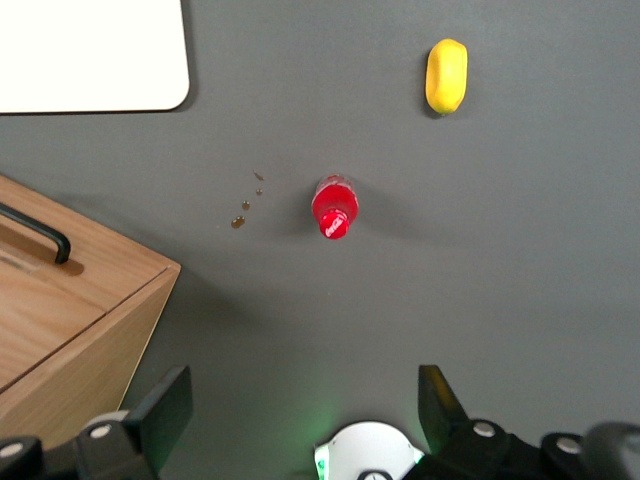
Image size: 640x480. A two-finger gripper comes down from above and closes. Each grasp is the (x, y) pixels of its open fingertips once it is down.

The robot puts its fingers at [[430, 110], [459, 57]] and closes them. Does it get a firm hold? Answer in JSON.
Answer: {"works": false, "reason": "finger_hits_object"}

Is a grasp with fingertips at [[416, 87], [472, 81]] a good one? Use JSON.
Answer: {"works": true}

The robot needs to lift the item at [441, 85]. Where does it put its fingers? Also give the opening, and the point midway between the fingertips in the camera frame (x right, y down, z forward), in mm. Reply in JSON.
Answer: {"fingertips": [[420, 79], [469, 78]], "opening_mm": 60, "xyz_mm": [147, -199, 470]}

